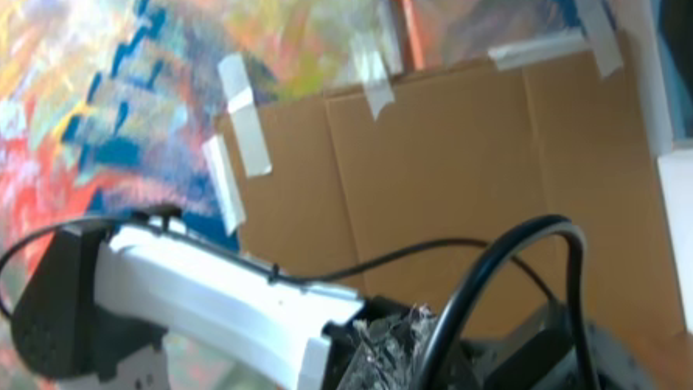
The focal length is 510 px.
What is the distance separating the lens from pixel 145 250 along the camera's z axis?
1.112 ft

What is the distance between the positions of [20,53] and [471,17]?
0.861 metres

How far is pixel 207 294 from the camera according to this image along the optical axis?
1.043 ft

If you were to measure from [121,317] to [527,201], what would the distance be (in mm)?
771

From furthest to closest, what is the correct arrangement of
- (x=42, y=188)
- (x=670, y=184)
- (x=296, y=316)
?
(x=42, y=188) → (x=670, y=184) → (x=296, y=316)

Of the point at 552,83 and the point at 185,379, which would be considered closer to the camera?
the point at 552,83

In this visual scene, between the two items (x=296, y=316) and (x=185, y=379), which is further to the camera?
(x=185, y=379)

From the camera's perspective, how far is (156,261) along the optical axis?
0.331 meters

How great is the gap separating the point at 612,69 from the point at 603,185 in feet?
0.746

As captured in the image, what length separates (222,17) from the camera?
98.2 cm

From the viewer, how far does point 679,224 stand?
899 mm

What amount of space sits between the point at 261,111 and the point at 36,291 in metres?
0.663

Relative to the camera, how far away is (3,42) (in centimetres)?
99.7

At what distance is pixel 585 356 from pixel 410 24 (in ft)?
2.753

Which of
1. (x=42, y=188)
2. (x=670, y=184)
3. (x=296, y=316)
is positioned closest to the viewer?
(x=296, y=316)

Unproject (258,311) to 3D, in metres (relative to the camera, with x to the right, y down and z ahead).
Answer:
(-0.051, 0.068, 0.305)

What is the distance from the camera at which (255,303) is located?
307 millimetres

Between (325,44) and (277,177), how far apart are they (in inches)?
10.83

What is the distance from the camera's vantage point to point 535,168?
37.35 inches

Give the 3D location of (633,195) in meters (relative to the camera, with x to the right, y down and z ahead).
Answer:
(0.559, 0.000, 0.933)

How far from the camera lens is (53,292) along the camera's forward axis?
358 mm

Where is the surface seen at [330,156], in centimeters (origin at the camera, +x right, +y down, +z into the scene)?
(-2.9, -7.5, 97.8)
